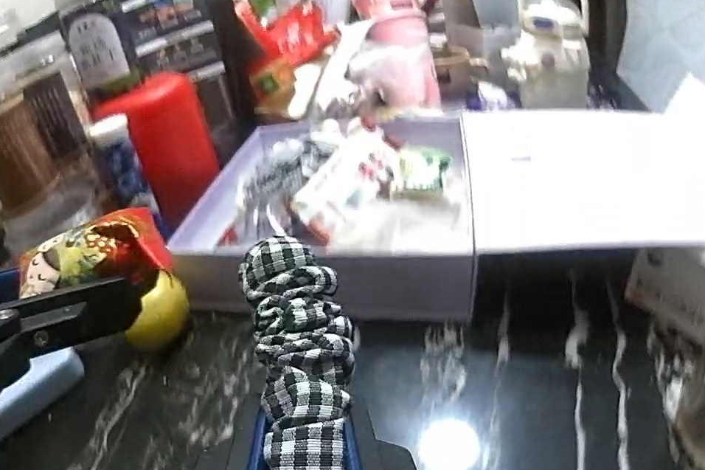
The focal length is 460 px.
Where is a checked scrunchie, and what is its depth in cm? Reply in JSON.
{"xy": [303, 331], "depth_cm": 11.6}
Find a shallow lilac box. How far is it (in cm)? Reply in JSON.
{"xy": [425, 281], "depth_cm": 28.6}
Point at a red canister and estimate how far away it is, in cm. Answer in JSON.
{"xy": [167, 125], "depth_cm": 37.0}
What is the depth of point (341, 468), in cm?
9.7
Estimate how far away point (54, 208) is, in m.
0.304
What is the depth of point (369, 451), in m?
0.092
